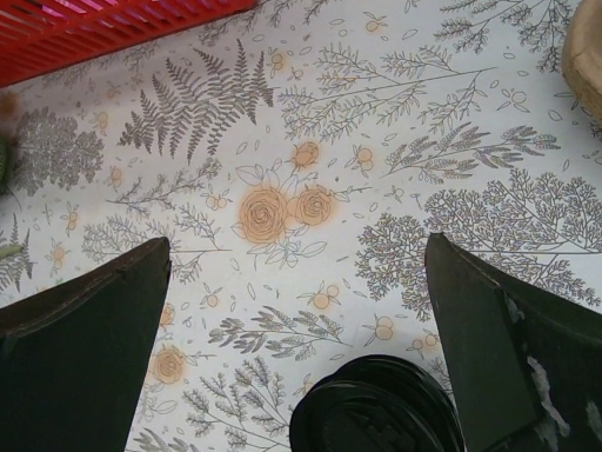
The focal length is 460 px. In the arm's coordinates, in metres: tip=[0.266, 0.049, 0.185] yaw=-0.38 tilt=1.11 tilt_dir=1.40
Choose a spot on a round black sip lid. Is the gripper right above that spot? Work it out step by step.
Round black sip lid: pixel (380, 412)
Going straight down, the gripper lands at: (400, 264)
Offset right in the image ≈ -0.006 m
Offset up in the image ≈ -0.082 m
Image right, in the arm's axes = (cos(yaw), sin(yaw)) = (cos(-0.38), sin(-0.38)) = (0.929, -0.371)
Image up, in the arm's axes = (-sin(yaw), cos(yaw)) = (0.371, 0.929)
Move = offset right × image right + offset up × image up = -0.006 × (0.929, -0.371) + (-0.082) × (0.371, 0.929) = (-0.036, -0.074) m
New position = tip + move = (0.266, 0.049) + (-0.036, -0.074) = (0.230, -0.025) m
Length of the move = √((-0.036)² + (-0.074)²) = 0.082 m
Lined up (within 0.02 m)? 0.082 ≥ 0.02, so no
